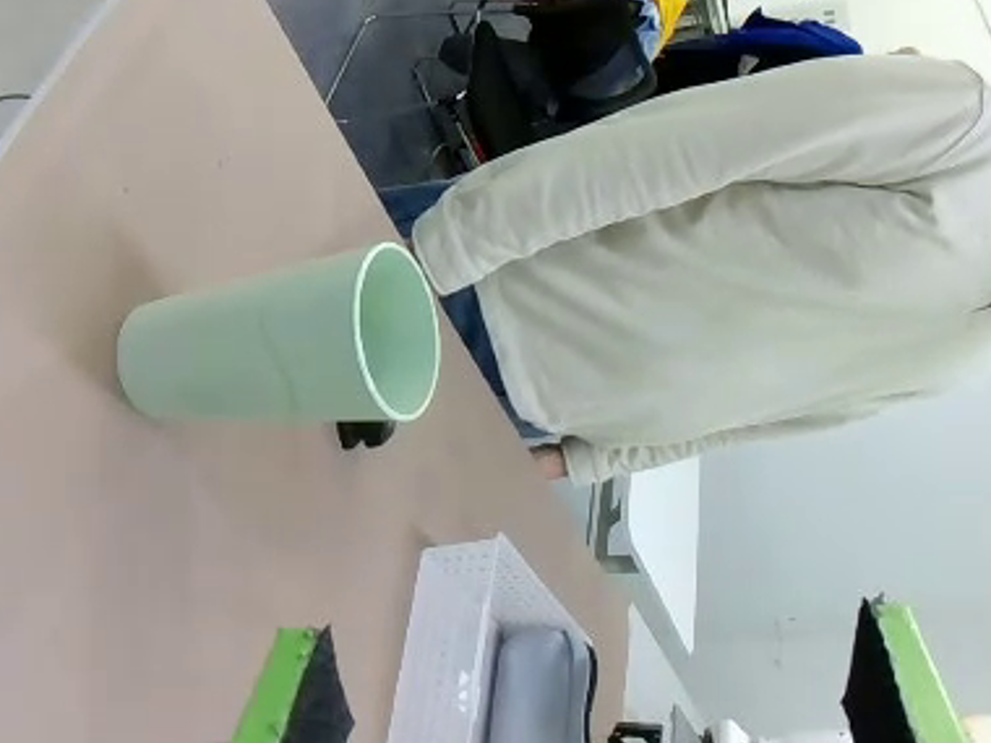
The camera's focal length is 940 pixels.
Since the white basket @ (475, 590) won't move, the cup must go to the right in the image to meet it.
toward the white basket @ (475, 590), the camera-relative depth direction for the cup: farther
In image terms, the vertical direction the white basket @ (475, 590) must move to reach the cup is up.
